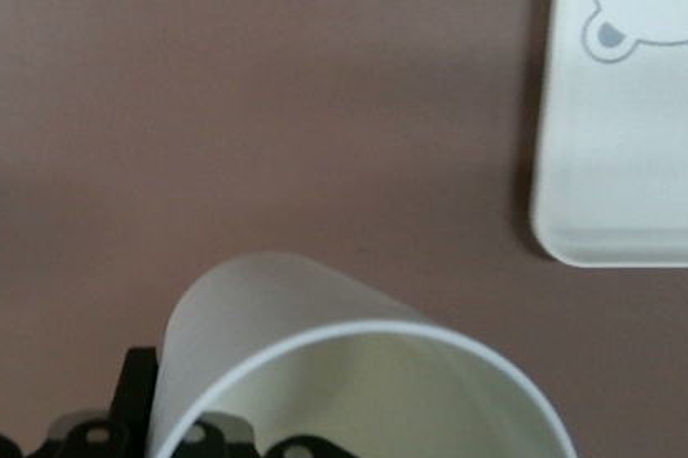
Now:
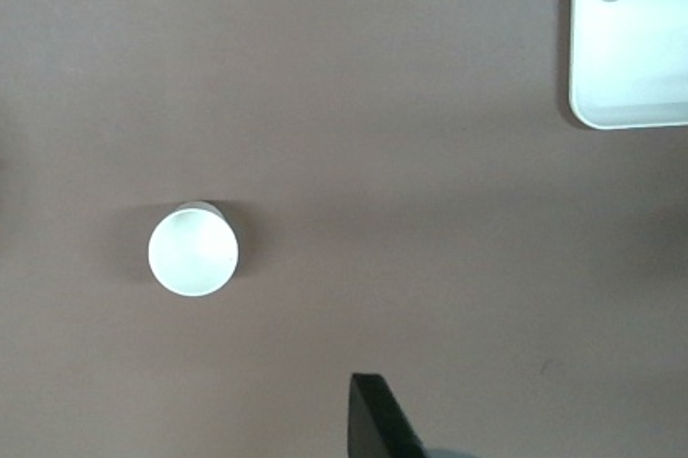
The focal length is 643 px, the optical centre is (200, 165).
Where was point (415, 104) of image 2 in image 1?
[284, 206]
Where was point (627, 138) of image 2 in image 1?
[612, 277]
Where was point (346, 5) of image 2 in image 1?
[177, 38]
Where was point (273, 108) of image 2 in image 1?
[55, 196]
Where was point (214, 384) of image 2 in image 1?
out of view
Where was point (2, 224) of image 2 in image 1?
out of view
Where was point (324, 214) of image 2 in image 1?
hidden
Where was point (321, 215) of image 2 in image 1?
hidden
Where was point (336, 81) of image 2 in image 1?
[157, 161]
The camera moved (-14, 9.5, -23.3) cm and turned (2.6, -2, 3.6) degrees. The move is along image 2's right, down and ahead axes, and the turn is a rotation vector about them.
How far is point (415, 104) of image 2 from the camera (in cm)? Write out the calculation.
Match in image 1: (284, 206)
Lens distortion: small
Corrected for the turn = (284, 206) rotated by (-2.6, 2, -3.6) degrees = (311, 230)
Disparity in y = 230 - 104 = 126 px
Pixels from centre = 230 - 165 = 65 px
Depth = (focal length * move down - pixels from centre * move ahead) / disparity = (643 * 9.5 - 65 * (-23.3)) / 126 = (6108.5 - (-1514.5)) / 126 = 7623 / 126 = 60.5 cm
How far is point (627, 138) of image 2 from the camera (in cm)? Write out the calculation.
Match in image 1: (612, 277)
Lens distortion: small
Corrected for the turn = (612, 277) rotated by (-2.6, 2, -3.6) degrees = (655, 283)
Disparity in y = 283 - 138 = 145 px
Pixels from centre = 283 - 165 = 118 px
Depth = (focal length * move down - pixels from centre * move ahead) / disparity = (643 * 9.5 - 118 * (-23.3)) / 145 = (6108.5 - (-2749.4)) / 145 = 8857.9 / 145 = 61.1 cm
